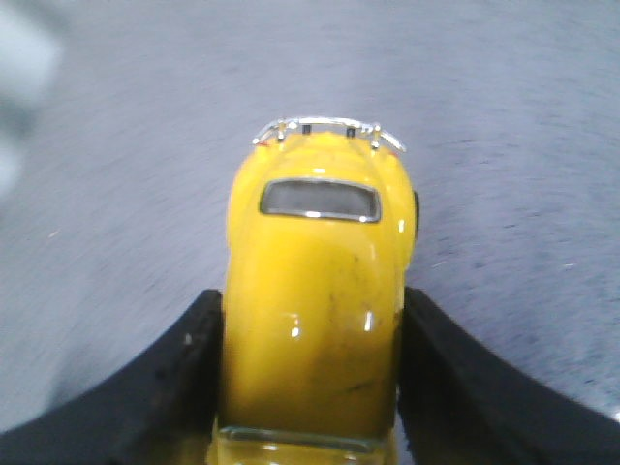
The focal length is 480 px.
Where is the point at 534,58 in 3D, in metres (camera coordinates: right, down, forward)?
(0.139, -0.096, 0.299)

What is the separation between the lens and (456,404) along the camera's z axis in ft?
0.215

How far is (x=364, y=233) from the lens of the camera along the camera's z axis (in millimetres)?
96

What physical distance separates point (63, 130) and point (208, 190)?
6.71 inches

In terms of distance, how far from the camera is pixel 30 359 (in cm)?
36.0

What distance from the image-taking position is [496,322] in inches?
10.25

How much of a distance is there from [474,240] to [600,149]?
0.085m

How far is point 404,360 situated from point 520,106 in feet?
0.843

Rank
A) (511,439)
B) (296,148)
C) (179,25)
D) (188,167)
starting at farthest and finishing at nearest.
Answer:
(179,25)
(188,167)
(296,148)
(511,439)

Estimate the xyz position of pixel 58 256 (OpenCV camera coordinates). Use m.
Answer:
(-0.200, 0.034, 0.382)

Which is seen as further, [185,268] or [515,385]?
[185,268]

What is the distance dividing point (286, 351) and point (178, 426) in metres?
0.032

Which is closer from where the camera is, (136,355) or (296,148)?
(296,148)

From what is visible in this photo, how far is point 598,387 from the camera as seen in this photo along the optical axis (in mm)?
237

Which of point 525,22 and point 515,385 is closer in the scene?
point 515,385

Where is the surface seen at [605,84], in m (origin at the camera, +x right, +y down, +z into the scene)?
(0.171, -0.074, 0.280)

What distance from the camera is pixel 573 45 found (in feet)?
0.963

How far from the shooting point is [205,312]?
99 millimetres

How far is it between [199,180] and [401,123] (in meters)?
0.154

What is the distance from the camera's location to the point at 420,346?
8.8cm

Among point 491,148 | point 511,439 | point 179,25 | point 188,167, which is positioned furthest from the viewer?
point 179,25

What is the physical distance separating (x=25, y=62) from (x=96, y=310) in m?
0.261

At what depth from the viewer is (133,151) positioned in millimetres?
390
